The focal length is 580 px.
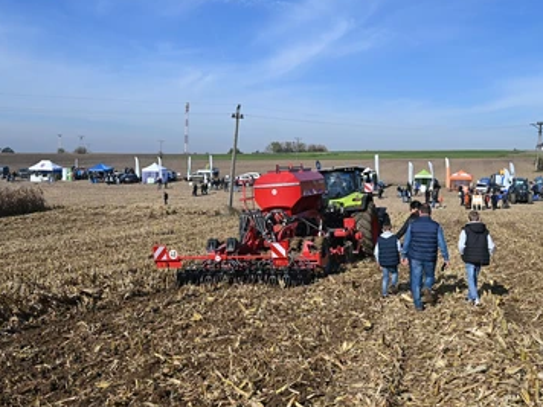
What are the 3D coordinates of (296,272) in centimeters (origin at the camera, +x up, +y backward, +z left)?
(-131, -1097, -48)

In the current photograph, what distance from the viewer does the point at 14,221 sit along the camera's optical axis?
26199mm

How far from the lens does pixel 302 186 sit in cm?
1242

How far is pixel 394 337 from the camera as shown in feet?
25.0

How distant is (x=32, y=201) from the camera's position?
103 feet

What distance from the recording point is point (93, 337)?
785cm

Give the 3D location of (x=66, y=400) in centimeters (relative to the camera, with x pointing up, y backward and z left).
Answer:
(-195, -577, 203)

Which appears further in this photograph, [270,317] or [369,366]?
[270,317]

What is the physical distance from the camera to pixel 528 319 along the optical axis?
849cm

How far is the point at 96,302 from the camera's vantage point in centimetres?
989

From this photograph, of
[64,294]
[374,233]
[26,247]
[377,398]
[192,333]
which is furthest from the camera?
[26,247]

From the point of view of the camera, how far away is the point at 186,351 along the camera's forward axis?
7171 millimetres

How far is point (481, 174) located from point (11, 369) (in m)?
72.6

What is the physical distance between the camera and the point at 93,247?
17444 millimetres

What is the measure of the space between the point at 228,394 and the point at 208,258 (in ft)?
17.8

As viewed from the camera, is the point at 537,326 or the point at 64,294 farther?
the point at 64,294

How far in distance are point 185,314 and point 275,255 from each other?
2548 millimetres

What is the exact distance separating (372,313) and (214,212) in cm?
2235

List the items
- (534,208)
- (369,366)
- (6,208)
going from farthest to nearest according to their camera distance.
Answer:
(534,208) > (6,208) > (369,366)

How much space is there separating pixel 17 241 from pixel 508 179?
127 ft

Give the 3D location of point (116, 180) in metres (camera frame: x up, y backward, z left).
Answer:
(2.64, -67.33, 17.94)

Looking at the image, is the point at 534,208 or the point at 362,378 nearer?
the point at 362,378

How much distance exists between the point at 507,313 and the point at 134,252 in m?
10.3
